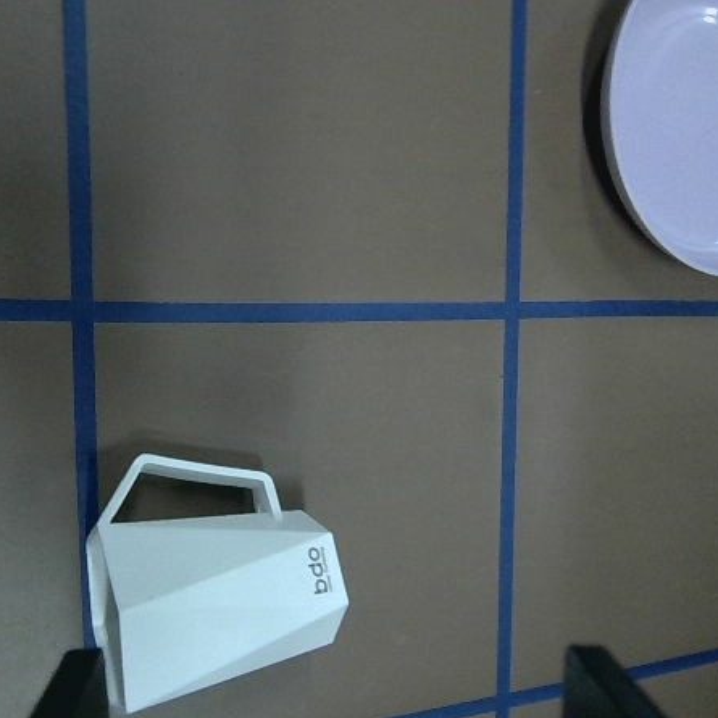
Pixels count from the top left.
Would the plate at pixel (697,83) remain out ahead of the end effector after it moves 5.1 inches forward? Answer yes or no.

Yes.

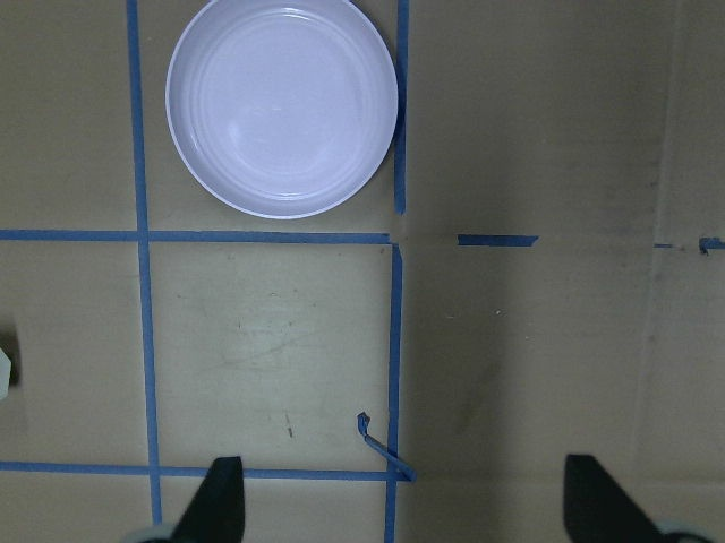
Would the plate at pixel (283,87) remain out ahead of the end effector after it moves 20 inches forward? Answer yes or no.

No.

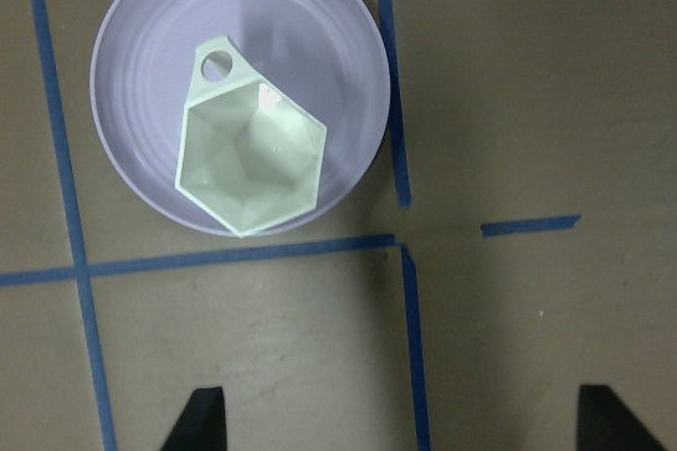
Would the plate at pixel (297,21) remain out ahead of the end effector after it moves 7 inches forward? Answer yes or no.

Yes.

